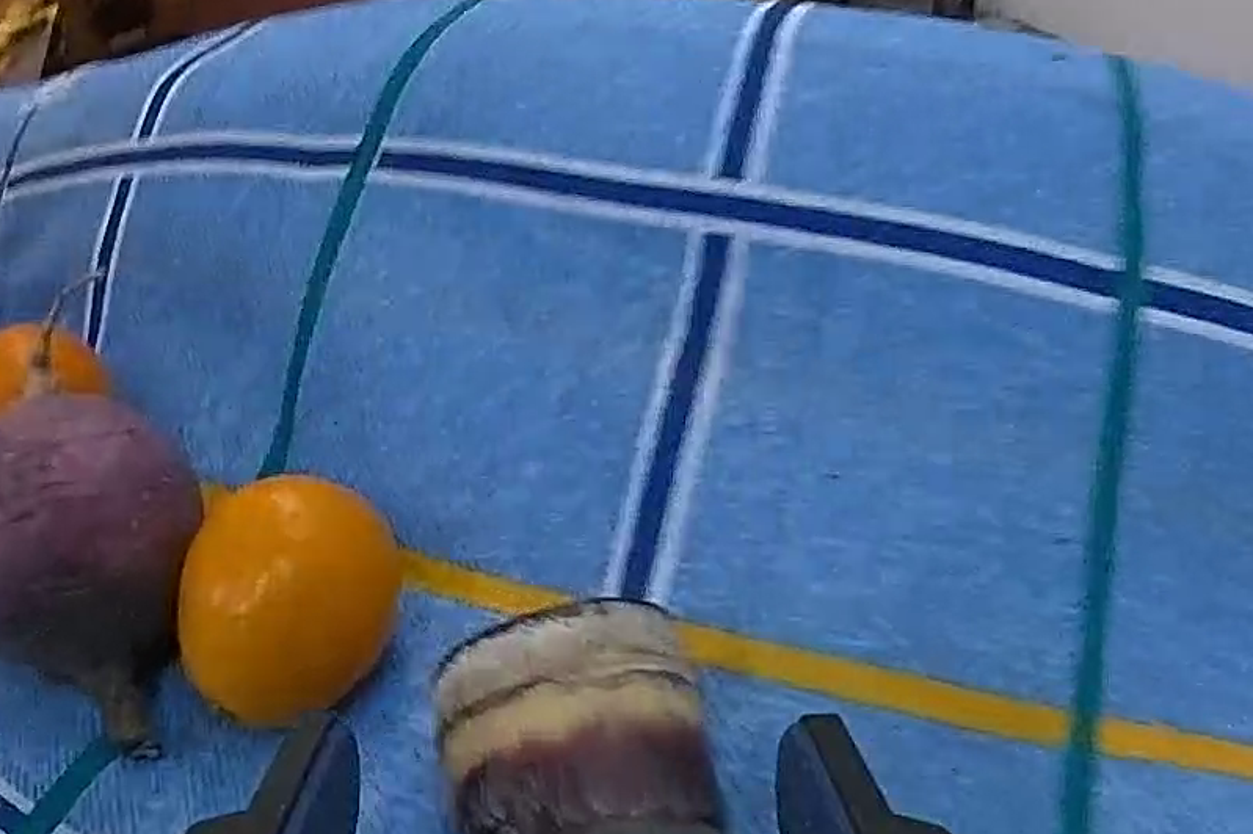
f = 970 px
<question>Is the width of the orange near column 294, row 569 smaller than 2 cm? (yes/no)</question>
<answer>No.</answer>
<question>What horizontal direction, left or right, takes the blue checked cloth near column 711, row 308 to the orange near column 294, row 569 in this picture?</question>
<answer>Left.</answer>
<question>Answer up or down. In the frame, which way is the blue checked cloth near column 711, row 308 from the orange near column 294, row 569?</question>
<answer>Up.</answer>
